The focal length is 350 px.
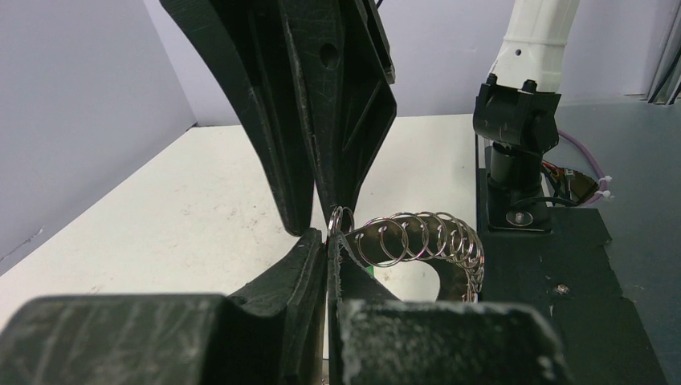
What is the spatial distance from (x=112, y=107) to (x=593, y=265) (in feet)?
2.922

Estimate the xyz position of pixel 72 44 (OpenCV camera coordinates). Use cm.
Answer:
(-51.1, -29.3, 66.0)

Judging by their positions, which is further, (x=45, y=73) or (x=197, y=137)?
(x=197, y=137)

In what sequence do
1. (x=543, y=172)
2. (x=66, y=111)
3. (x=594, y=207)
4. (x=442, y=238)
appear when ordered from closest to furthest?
(x=442, y=238) < (x=594, y=207) < (x=543, y=172) < (x=66, y=111)

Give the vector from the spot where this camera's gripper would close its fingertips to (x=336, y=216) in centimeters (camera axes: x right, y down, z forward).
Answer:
(0.4, -0.8, 0.5)

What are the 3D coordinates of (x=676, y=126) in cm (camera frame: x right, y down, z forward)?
(52.6, -11.0, 53.5)

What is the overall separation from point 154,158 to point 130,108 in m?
0.123

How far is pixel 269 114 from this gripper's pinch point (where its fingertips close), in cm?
6.1

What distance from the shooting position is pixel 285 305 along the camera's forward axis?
70mm

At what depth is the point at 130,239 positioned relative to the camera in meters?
0.560

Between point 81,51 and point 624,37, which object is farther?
point 81,51

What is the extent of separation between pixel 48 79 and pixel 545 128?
811mm

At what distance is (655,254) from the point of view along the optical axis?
36.1 cm

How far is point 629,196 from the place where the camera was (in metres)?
0.434

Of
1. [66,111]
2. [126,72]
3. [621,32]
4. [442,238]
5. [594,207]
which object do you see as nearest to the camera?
[442,238]

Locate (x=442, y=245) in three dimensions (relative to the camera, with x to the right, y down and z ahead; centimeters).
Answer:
(4.9, 2.3, 16.4)

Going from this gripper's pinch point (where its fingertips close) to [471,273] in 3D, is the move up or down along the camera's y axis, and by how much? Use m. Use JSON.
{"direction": "down", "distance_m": 0.022}

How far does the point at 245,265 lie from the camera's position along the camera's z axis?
462mm

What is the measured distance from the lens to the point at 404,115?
2.590 feet

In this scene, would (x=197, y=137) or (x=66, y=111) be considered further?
(x=197, y=137)

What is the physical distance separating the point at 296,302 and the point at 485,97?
40.9 centimetres

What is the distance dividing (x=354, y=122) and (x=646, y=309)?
1.129 ft

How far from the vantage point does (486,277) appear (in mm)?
377

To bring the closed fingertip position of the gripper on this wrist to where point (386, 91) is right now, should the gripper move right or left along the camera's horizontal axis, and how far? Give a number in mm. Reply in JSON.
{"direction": "right", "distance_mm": 30}

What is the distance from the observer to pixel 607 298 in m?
0.332

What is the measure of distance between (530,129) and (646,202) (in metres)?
0.183

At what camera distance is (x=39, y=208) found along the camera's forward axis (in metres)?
0.628
